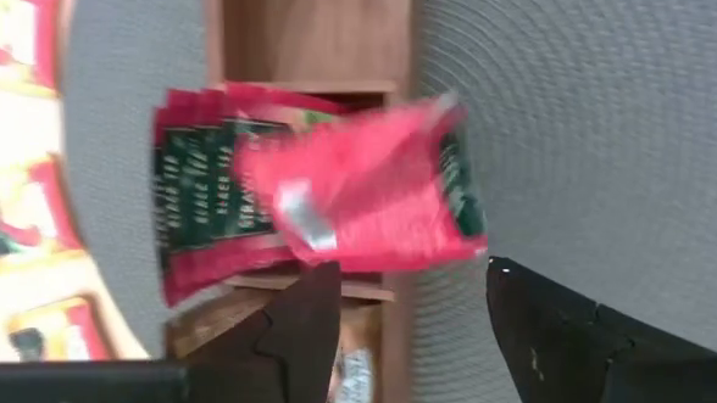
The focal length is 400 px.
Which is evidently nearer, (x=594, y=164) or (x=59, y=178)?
(x=594, y=164)

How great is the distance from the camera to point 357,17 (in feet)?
0.56

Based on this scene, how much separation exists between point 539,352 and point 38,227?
0.29 m

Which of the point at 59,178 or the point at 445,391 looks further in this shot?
the point at 59,178

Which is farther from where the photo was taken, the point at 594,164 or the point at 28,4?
the point at 28,4

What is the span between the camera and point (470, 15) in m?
0.17

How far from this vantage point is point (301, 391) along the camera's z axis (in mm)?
70

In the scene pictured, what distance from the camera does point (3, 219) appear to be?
258 mm

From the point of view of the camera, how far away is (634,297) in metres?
0.18

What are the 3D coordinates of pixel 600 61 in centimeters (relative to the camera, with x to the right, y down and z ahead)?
(10.4, -6.0, 16.4)

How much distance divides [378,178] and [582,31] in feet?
0.41

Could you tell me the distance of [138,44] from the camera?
0.21 metres

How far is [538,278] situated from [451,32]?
0.423 feet

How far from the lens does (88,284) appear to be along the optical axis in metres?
0.25

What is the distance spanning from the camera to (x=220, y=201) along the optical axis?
0.13 meters

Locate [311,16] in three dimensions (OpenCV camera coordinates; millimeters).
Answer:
(-21, -82, 175)

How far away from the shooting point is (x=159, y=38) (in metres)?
0.21

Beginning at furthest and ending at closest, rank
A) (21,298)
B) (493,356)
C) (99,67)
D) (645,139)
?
(21,298) → (99,67) → (493,356) → (645,139)

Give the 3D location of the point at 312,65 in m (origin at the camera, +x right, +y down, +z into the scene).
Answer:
(-0.020, -0.060, 0.173)

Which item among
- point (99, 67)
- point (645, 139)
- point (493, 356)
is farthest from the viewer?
point (99, 67)

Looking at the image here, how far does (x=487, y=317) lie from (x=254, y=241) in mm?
126

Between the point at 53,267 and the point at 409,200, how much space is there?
0.26 metres

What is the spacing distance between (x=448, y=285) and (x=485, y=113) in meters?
0.09
